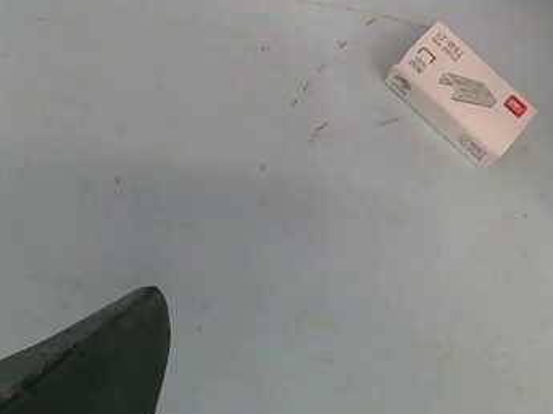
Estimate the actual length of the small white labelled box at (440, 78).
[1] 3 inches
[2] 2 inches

2

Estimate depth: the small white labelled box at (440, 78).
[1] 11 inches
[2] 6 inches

1

